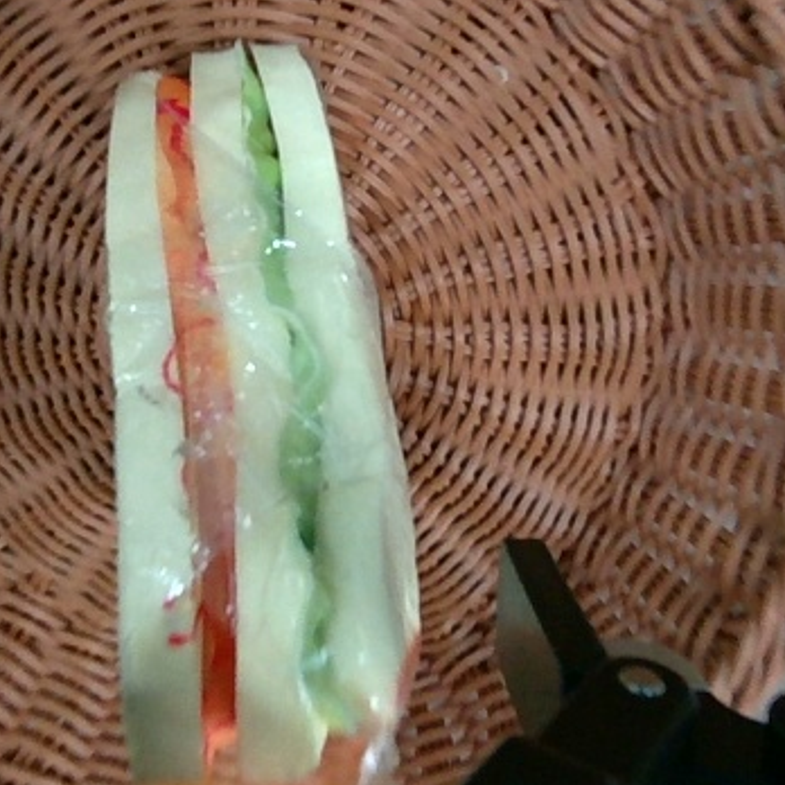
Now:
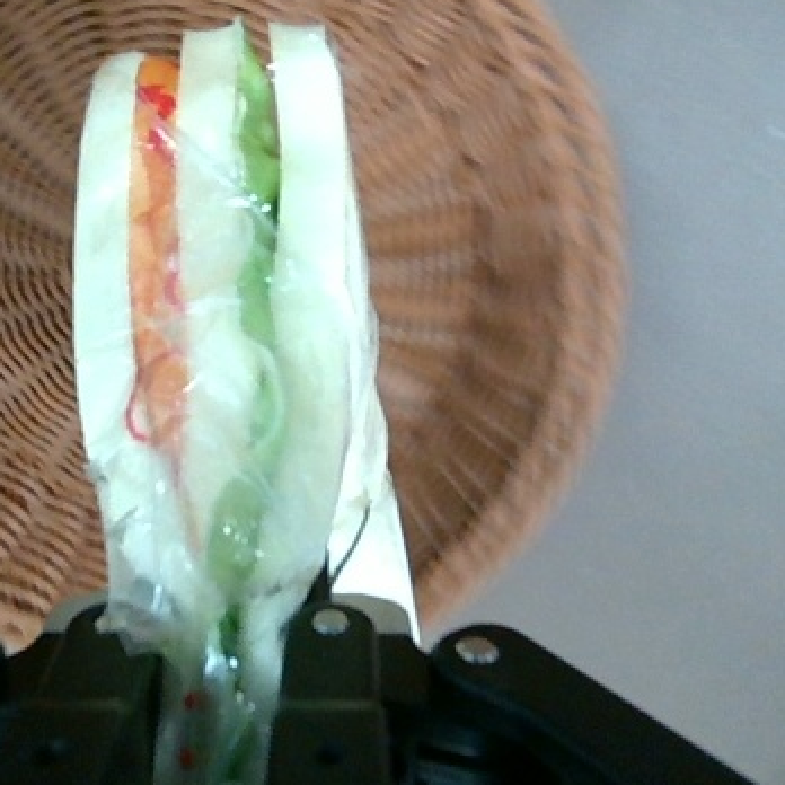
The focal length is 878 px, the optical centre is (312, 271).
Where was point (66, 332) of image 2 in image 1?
[100, 419]
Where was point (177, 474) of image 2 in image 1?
moved
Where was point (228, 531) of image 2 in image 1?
moved
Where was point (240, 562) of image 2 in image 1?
moved
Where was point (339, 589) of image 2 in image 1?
moved
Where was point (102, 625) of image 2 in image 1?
on the gripper
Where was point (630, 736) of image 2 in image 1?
on the gripper
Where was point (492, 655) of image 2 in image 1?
on the gripper
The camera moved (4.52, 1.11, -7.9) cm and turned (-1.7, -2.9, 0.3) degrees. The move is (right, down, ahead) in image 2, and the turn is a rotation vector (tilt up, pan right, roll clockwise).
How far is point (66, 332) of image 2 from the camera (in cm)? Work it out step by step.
In image 1: (100, 419)
Lens distortion: small
With the camera's turn undone = (100, 419) rotated by (1.7, 2.9, -0.3) degrees = (148, 392)
Disparity in x = 148 − 66 = 82 px
Pixels from centre = 148 − 312 = -164 px
Depth = (focal length × move right − pixels from centre × move ahead) / disparity = (878 × 4.52 − (-164) × (-7.9)) / 82 = (3968.56 − 1295.6) / 82 = 2672.96 / 82 = 32.6 cm
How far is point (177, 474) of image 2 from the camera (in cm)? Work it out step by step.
In image 1: it moved, so can't triangulate
Depth ≈ 12.4 cm
